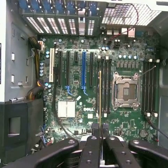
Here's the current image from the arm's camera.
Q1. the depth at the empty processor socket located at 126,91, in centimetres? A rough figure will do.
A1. 36 cm

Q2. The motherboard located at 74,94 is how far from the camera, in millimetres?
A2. 367 mm

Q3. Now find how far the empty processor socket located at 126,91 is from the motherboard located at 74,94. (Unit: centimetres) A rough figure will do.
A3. 14 cm

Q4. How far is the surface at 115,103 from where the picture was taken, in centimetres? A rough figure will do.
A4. 36 cm

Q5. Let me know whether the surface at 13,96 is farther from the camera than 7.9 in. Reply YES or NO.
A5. YES

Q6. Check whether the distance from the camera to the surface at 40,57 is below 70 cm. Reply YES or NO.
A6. YES

